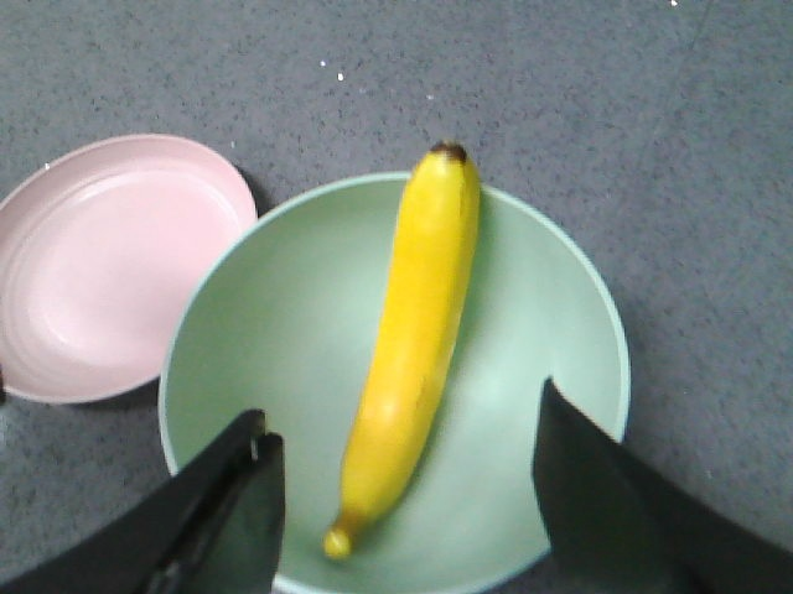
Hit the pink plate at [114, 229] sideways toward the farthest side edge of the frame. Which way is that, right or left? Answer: right
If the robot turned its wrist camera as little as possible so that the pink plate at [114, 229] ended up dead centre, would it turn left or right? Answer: left
